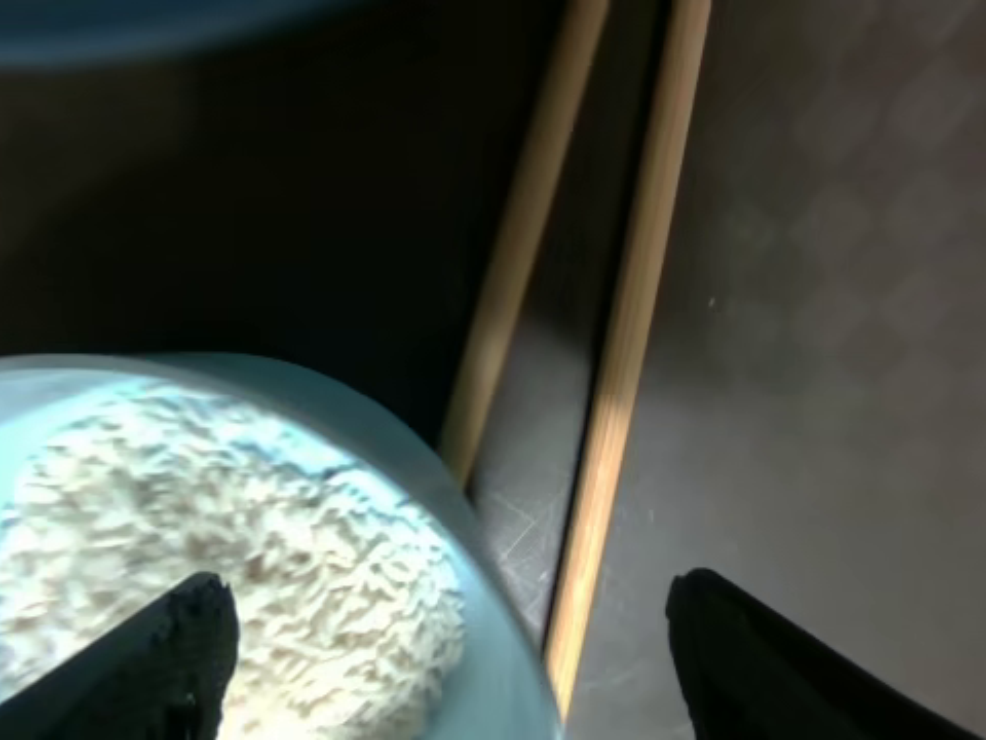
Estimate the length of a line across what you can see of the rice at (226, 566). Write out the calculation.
Real size ≈ 8.9 cm
Opposite edges: (5, 527), (462, 609)
Size in pixels = √((462 - 5)² + (609 - 527)²) = 464 px
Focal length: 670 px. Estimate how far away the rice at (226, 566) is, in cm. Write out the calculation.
Depth = focal length · real size / size in pixels = 670 · 8.9 / 464 = 12.9 cm
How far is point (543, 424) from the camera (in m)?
0.136
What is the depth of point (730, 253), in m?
0.127
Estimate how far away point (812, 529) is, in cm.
14.5
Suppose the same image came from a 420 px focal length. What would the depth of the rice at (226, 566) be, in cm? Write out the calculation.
Depth = focal length · real size / size in pixels = 420 · 8.9 / 464 = 8.1 cm
